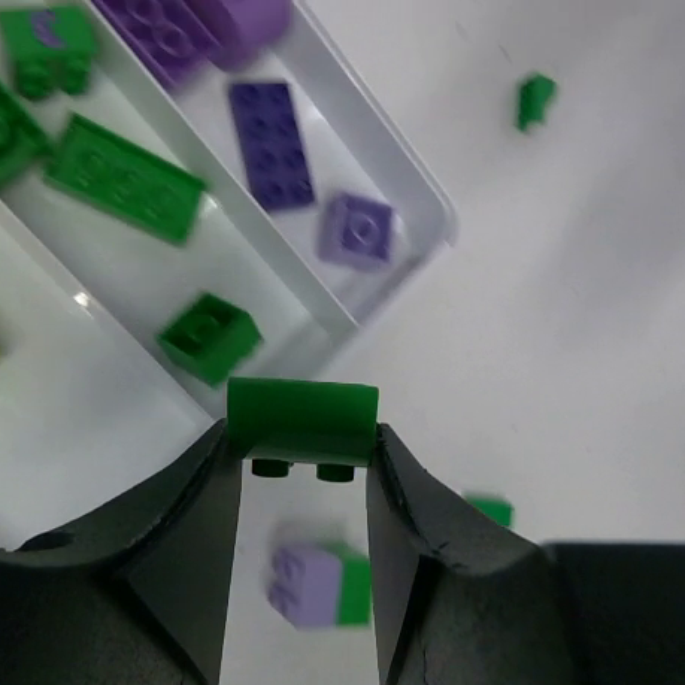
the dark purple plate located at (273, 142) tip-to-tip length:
6.2 cm
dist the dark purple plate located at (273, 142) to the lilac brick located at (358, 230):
6.0 cm
